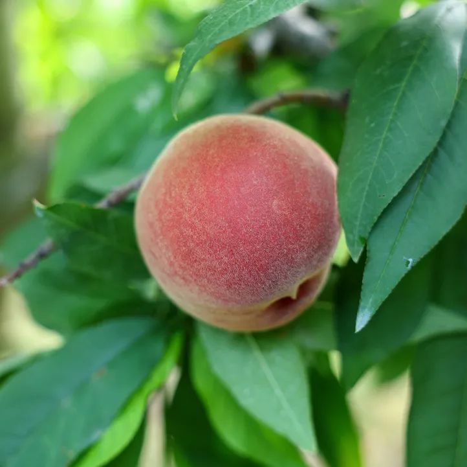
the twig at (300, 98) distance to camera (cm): 31.2
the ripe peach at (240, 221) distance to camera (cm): 25.6
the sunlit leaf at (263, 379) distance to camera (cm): 29.0
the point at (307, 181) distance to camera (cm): 26.3
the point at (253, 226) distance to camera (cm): 25.5
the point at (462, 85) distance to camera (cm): 25.9
